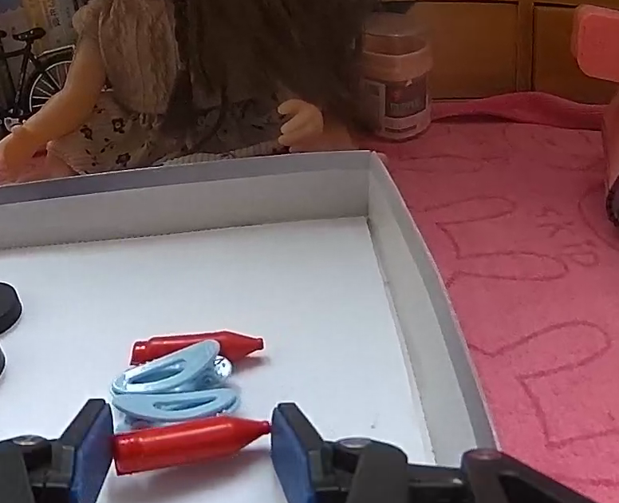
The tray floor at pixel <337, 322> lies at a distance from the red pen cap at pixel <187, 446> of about 8.2 cm.
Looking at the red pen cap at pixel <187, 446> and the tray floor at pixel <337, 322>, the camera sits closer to the red pen cap.
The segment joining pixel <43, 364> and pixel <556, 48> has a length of 38.2 cm.
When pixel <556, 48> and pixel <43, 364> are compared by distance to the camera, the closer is pixel <43, 364>.
